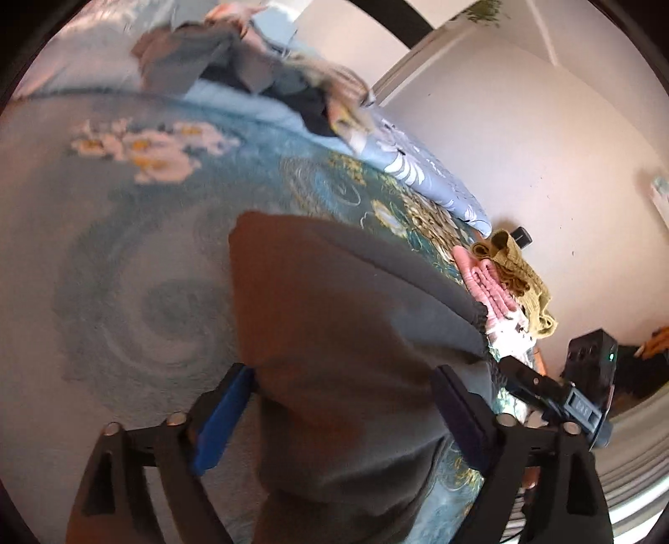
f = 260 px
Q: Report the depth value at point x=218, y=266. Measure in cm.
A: Around 17.7 centimetres.
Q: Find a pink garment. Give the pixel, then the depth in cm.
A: x=487, y=280, 47.0 centimetres
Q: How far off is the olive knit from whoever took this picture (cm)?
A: Around 41.5 centimetres.
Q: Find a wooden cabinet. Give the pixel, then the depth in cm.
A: Not in frame.
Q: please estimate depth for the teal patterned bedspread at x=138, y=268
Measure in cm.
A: Around 13.4 centimetres.
